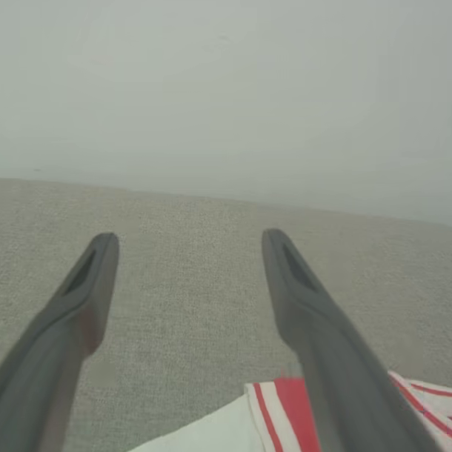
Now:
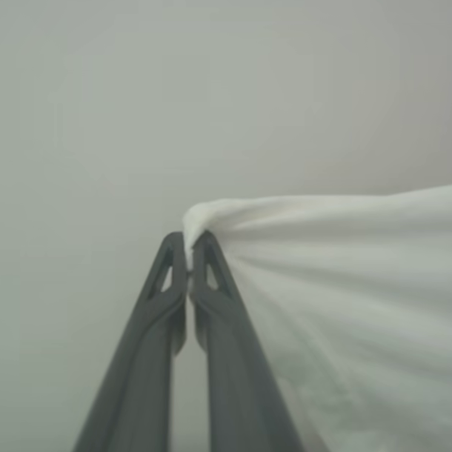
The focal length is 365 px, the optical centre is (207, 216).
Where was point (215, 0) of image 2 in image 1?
out of view
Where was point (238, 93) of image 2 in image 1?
out of view
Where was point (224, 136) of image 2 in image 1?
out of view
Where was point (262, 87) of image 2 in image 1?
out of view
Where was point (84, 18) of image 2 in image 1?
out of view
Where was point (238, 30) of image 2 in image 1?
out of view
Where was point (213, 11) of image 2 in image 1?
out of view
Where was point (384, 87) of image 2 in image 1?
out of view
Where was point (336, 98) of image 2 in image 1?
out of view
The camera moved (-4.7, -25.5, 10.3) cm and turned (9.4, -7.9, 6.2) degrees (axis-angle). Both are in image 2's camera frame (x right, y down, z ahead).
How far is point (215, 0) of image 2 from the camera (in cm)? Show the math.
Same point in image 1: out of view, so can't triangulate
Depth ≈ 30.2 cm
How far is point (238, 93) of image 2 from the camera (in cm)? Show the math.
Same point in image 1: out of view, so can't triangulate
Depth ≈ 32.8 cm
